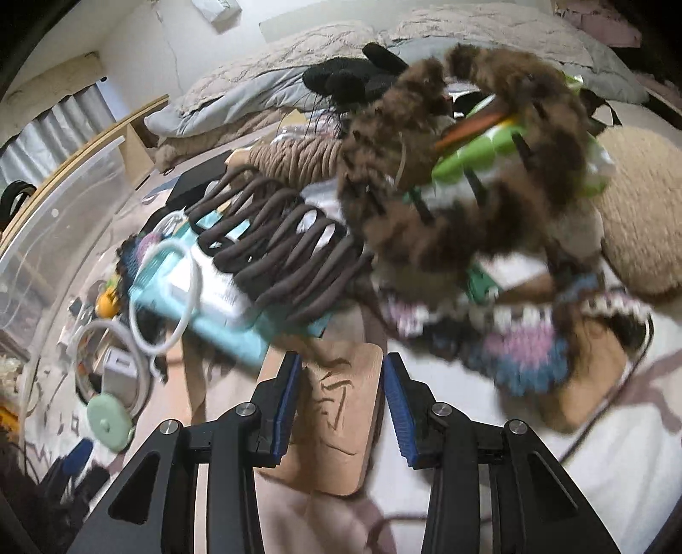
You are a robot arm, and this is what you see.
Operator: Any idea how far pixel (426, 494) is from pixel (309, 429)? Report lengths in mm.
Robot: Around 60mm.
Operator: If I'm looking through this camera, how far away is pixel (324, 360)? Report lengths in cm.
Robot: That's 12.3cm.
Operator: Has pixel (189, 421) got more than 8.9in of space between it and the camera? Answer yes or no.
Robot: no
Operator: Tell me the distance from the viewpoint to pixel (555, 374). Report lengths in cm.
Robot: I'd say 6.4cm.
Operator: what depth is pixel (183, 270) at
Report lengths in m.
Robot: About 0.150m from the camera.
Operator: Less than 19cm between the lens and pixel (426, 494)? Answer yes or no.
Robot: yes
